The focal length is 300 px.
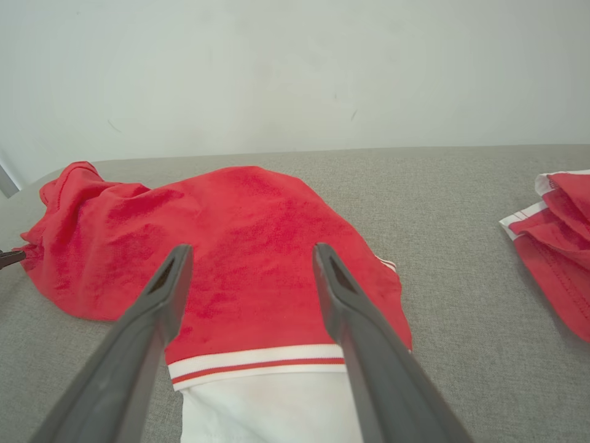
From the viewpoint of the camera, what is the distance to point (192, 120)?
25.01 inches

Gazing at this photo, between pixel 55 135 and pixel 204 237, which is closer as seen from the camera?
pixel 204 237

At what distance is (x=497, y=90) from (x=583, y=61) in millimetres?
113

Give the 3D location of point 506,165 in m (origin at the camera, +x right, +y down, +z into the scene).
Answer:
(0.240, -0.064, 0.367)

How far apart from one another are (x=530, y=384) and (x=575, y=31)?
516 mm

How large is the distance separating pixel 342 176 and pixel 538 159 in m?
0.230

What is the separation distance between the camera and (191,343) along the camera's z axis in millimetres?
205

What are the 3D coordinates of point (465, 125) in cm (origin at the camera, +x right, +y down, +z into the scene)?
(29.4, -16.7, 55.1)

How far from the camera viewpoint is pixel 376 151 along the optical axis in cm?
45.0

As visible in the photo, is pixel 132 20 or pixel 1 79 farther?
pixel 1 79

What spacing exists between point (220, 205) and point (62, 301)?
0.169 meters

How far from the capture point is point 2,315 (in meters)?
0.256

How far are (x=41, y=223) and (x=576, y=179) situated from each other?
0.495 meters

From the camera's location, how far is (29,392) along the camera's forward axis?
0.675 ft

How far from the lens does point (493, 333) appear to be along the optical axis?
0.672 ft

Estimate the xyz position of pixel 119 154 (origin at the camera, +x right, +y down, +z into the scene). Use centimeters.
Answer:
(-45.5, -17.3, 73.3)

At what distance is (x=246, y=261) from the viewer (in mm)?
235

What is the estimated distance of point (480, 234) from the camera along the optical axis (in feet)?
0.888

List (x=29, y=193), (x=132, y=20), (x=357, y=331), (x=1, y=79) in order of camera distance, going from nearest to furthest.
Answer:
(x=357, y=331) → (x=29, y=193) → (x=132, y=20) → (x=1, y=79)

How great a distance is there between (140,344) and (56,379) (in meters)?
0.228

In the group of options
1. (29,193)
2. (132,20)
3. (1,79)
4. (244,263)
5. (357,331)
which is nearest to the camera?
(357,331)

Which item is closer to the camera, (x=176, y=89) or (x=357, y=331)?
(x=357, y=331)

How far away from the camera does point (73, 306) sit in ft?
0.798
